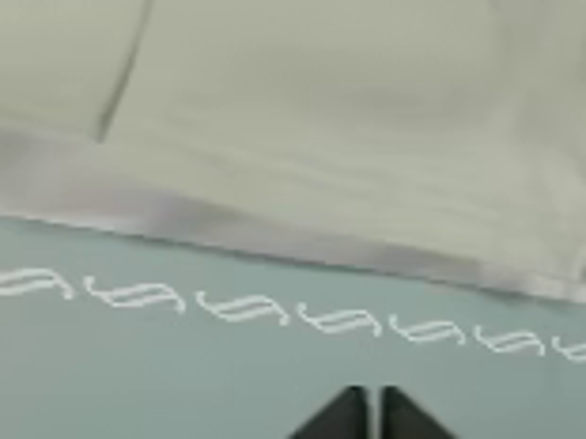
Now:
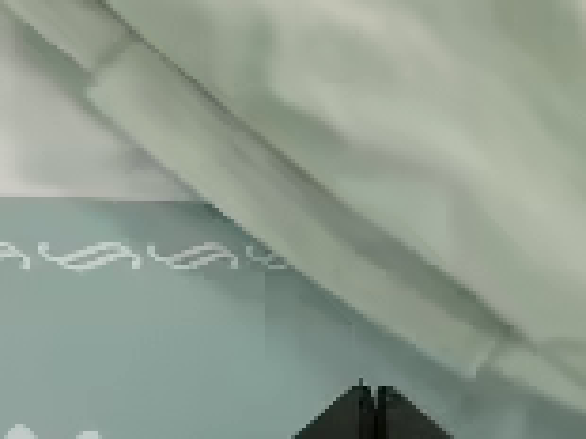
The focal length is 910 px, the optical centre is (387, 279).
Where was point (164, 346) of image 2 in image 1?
[471, 421]
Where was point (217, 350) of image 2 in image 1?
[513, 431]
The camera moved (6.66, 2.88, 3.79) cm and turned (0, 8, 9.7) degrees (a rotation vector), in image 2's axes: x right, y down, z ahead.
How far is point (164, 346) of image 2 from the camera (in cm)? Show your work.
Match in image 1: (471, 421)
Lens distortion: small
With the camera's turn undone = (471, 421) rotated by (0, -8, -9.7) degrees = (367, 415)
Parallax in x = 367 - 164 = 203 px
Pixels from centre = 367 - 387 = -20 px
Depth = (focal length * move right - pixels from centre * move ahead) / parallax = (910 * 6.66 - (-20) * 3.79) / 203 = (6060.6 - (-75.8)) / 203 = 6136.4 / 203 = 30.2 cm
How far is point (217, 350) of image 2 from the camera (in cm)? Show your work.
Match in image 1: (513, 431)
Lens distortion: small
With the camera's turn undone = (513, 431) rotated by (0, -8, -9.7) degrees = (409, 417)
Parallax in x = 409 - 217 = 192 px
Pixels from centre = 409 - 387 = 22 px
Depth = (focal length * move right - pixels from centre * move ahead) / parallax = (910 * 6.66 - 22 * 3.79) / 192 = (6060.6 - 83.38) / 192 = 5977.22 / 192 = 31.1 cm
